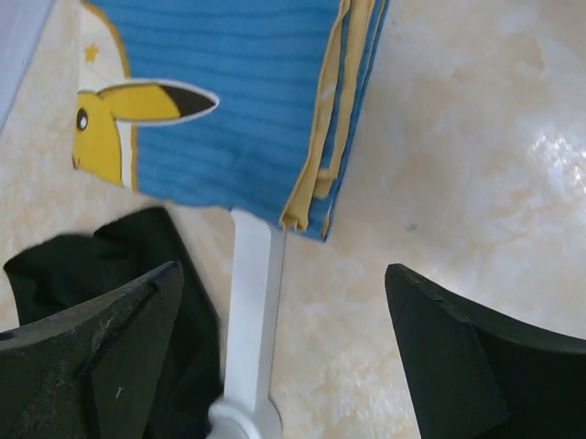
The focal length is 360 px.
### closer one? the spot at pixel x=285, y=421 / the spot at pixel x=234, y=65
the spot at pixel x=234, y=65

### Compared with the spot at pixel x=113, y=108, is the spot at pixel x=547, y=208 farther from the camera?
no

### Does the spot at pixel x=206, y=272 or the spot at pixel x=226, y=100 sit farther from the camera?
the spot at pixel x=206, y=272

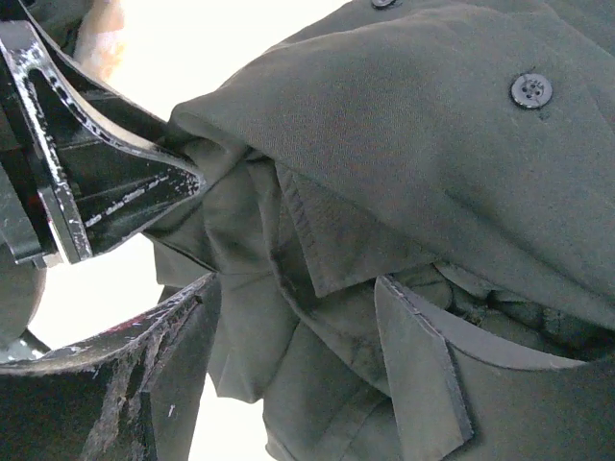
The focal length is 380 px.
### closer one? the spot at pixel x=185, y=212 / the spot at pixel x=426, y=191
the spot at pixel x=426, y=191

### Compared with the spot at pixel x=292, y=69, is the spot at pixel x=159, y=290 farther from the camera?
yes

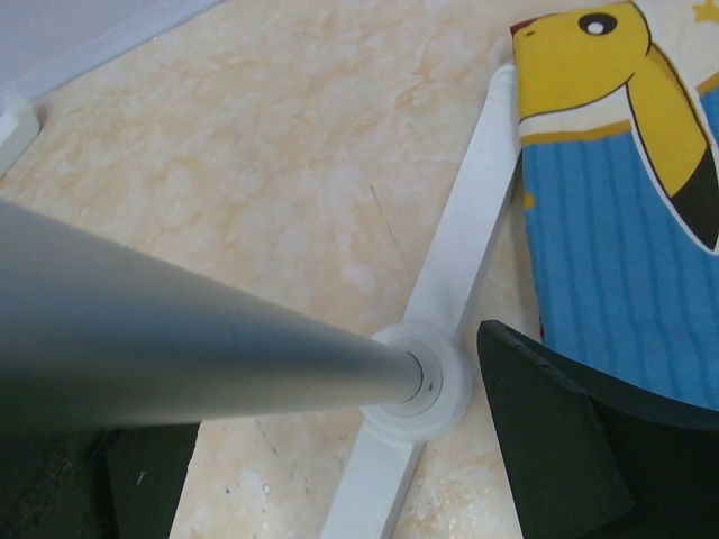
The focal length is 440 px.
### closer one? the spot at pixel x=356, y=445 / the spot at pixel x=254, y=110
the spot at pixel x=356, y=445

### Compared with the spot at pixel x=61, y=70, is the spot at pixel x=685, y=447 farther from the camera?
no

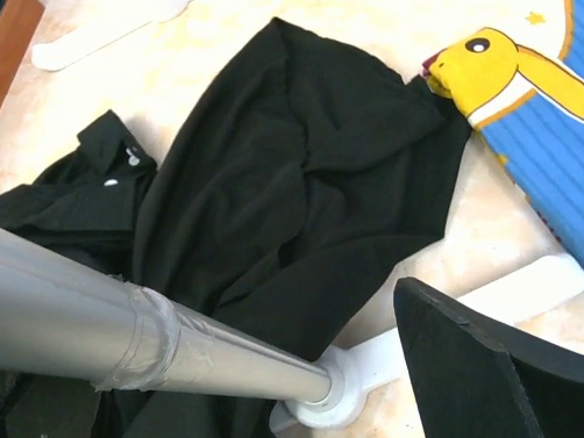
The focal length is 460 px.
### closer one? the spot at pixel x=287, y=144 / the spot at pixel x=568, y=163
the spot at pixel x=568, y=163

